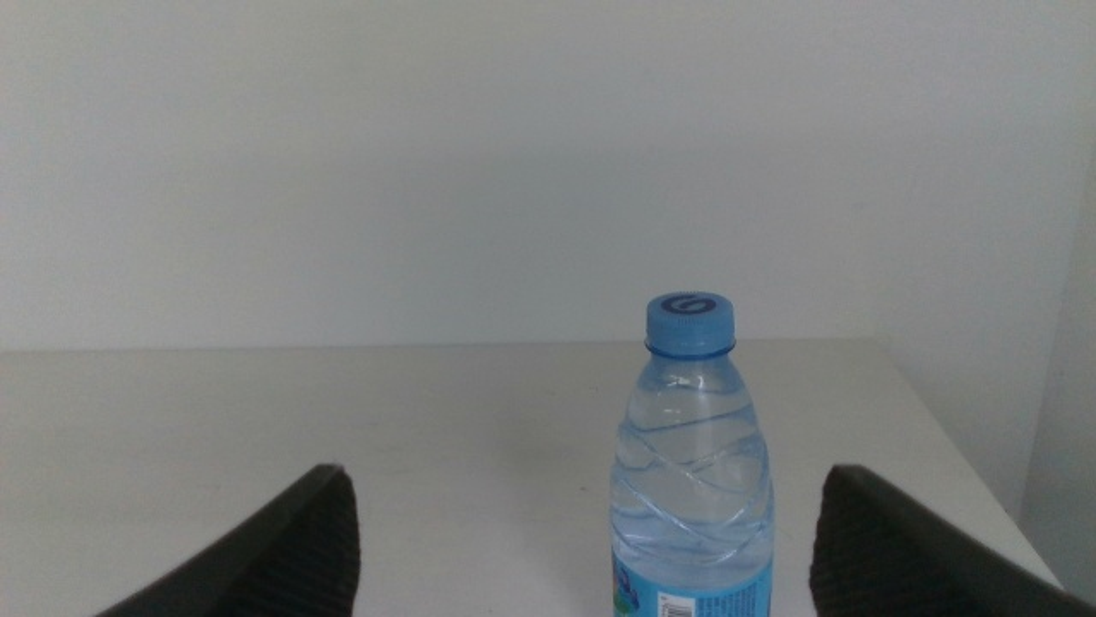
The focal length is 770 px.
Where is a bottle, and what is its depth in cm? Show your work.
Position in the image: (690, 513)
Opposite edges: (617, 455), (766, 455)
Apparent span = 766 - 617 = 149 px
True span ~ 5.5 cm
Distance = focal length * true span / apparent span = 770 * 5.5 / 149 = 28.4 cm
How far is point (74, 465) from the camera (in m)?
0.52
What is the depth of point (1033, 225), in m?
0.60
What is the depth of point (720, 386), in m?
0.27
